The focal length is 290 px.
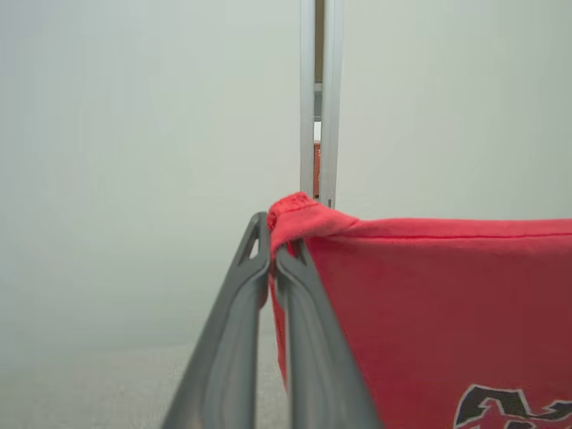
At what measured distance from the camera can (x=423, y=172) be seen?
27.49 inches

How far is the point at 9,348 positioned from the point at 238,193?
0.677 m

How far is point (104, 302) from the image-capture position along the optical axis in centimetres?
65.3

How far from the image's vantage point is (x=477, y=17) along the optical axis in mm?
617

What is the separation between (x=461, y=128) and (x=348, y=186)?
0.291m

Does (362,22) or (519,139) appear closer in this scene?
(362,22)

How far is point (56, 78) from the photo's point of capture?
0.506 m

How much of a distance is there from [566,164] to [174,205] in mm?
977

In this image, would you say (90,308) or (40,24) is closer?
(40,24)

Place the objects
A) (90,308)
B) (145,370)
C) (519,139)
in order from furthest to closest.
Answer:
1. (519,139)
2. (90,308)
3. (145,370)

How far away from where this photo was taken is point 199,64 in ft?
1.804

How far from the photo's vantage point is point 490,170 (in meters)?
0.730

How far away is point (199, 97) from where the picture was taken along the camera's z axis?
0.568 metres

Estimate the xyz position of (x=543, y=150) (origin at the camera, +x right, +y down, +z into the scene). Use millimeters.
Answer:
(635, -159, 742)

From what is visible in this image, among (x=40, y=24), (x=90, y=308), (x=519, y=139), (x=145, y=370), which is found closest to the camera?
(x=145, y=370)

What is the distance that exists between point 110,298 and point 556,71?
3.846 ft

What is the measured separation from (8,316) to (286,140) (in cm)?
76.3

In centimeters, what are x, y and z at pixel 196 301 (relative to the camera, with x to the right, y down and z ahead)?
(-21.7, 21.2, 69.8)

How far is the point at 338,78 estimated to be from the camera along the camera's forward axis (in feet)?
1.974

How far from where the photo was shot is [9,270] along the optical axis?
0.589m

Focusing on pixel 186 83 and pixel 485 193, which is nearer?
pixel 186 83

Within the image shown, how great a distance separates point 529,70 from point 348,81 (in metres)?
0.434

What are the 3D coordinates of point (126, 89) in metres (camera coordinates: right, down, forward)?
(-0.312, -0.247, 0.537)
